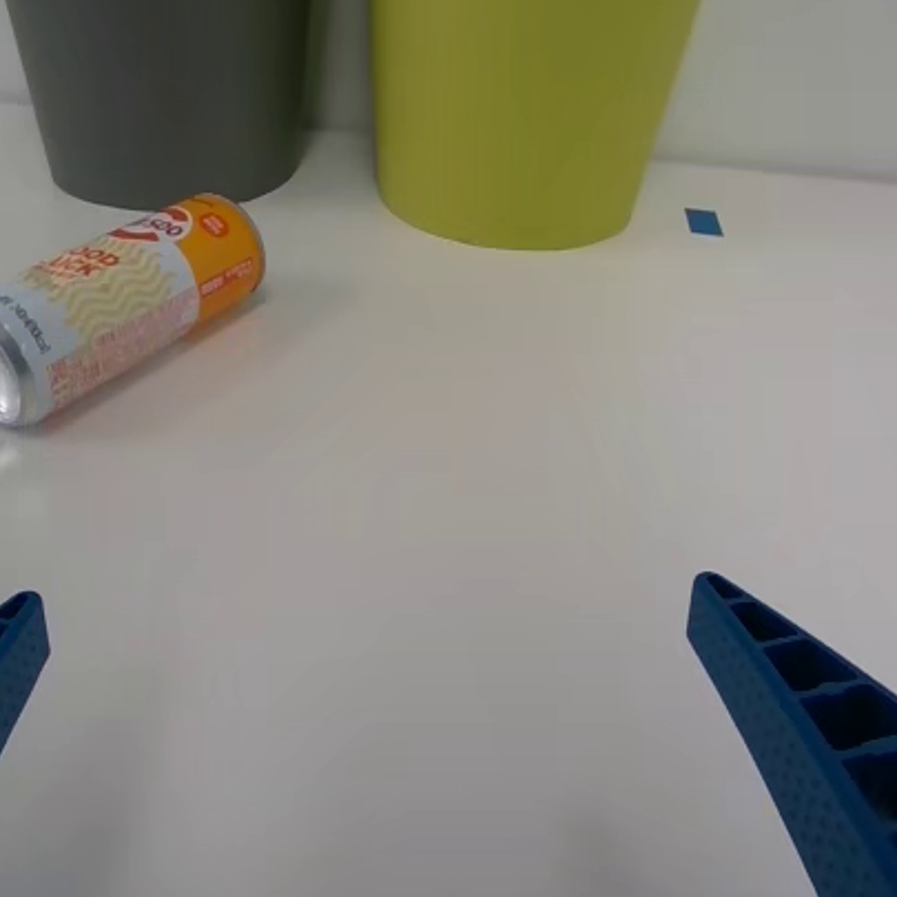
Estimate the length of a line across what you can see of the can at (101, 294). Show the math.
True span ≈ 5.2 cm
Edge pixels: (78, 247), (136, 364)
Span in pixels = √((136 - 78)² + (364 - 247)²) = 131 px
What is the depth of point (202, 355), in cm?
38.3
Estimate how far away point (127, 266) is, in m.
0.344
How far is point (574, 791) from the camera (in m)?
0.220
